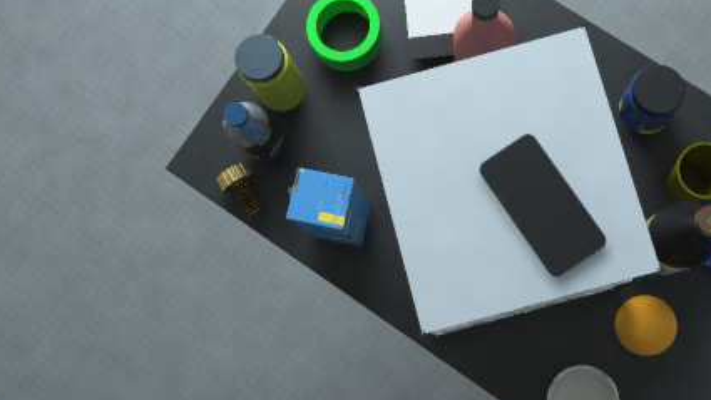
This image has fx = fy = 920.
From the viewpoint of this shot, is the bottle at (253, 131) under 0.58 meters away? No.
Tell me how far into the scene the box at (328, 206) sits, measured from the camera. 1.10 meters.
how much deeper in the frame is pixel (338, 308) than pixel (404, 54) 0.78 meters.
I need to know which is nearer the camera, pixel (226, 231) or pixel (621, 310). Pixel (621, 310).
